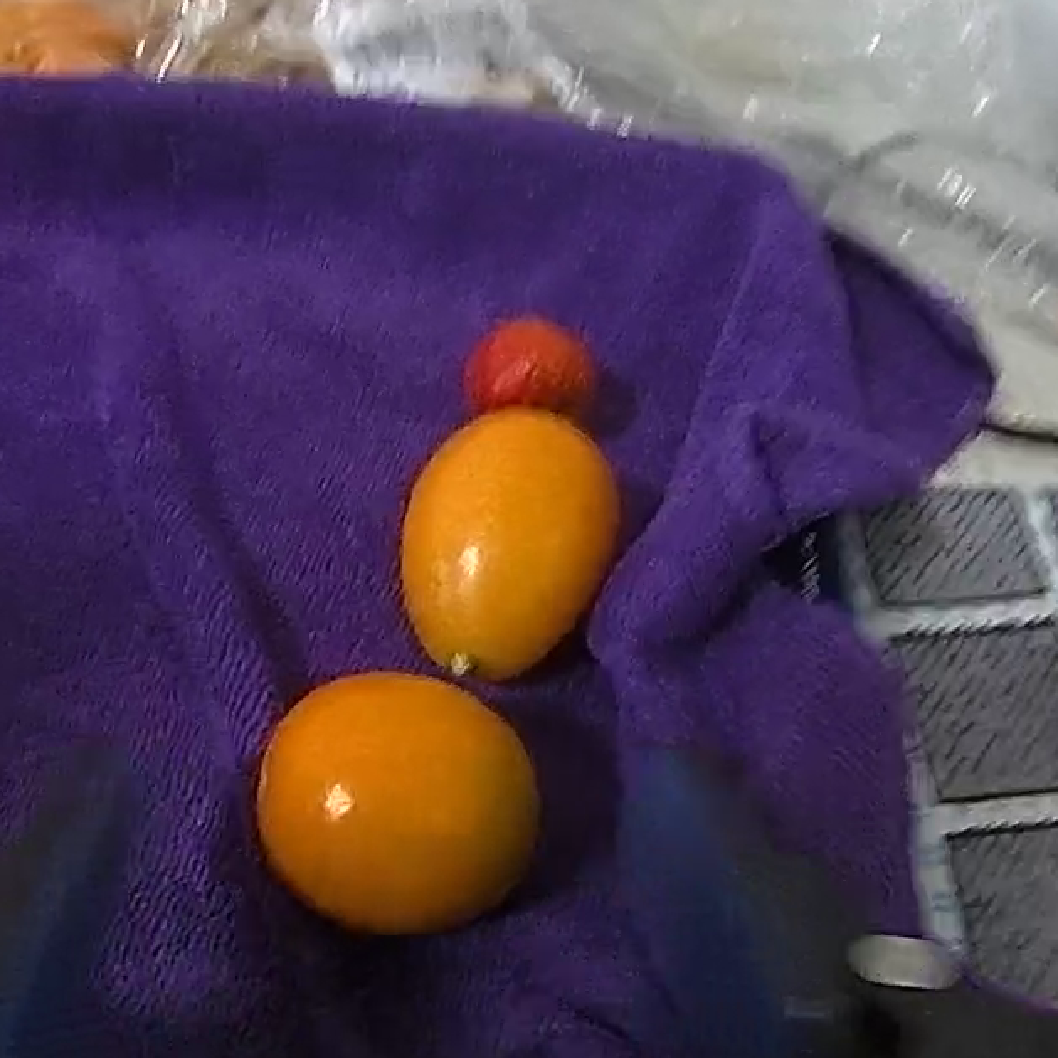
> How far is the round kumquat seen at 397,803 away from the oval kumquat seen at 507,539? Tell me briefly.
44 millimetres or so.
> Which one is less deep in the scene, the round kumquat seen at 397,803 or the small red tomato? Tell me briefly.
The round kumquat.
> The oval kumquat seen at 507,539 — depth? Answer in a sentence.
That's 142 millimetres.
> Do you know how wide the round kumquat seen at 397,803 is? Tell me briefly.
roughly 33 millimetres
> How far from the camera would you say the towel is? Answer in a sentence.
Its depth is about 172 millimetres.
